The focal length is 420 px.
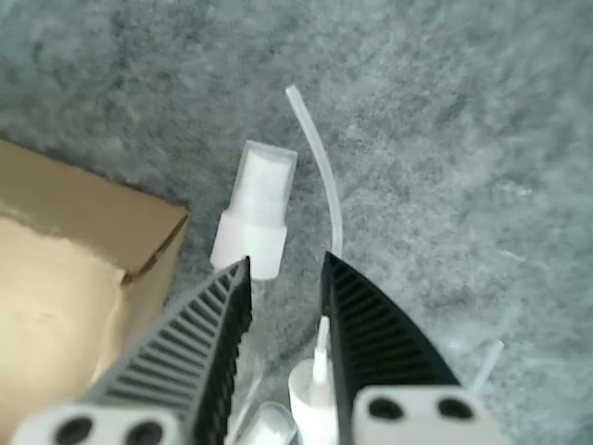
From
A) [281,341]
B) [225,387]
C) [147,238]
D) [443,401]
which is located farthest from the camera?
[281,341]

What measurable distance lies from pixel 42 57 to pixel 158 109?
4.1cm

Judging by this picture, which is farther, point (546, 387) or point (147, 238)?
point (546, 387)

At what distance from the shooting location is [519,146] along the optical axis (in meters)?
0.14

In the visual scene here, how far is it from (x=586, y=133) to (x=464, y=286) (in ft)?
0.21

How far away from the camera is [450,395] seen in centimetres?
7.8

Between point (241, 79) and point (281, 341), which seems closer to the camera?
point (241, 79)

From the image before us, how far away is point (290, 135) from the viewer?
141mm

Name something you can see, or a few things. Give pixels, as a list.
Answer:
- cardboard box (75, 213)

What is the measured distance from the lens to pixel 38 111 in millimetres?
141

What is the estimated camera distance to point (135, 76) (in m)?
0.14

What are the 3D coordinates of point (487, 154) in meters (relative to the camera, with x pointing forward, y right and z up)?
(0.142, 0.065, 0.024)

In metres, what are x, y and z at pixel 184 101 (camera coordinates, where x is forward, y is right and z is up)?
(0.139, -0.037, 0.041)

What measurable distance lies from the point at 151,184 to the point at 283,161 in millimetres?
50

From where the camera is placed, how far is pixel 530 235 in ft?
0.49

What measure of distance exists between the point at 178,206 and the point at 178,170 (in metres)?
0.01

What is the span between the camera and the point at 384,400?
77 millimetres

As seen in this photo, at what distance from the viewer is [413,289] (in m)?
0.16
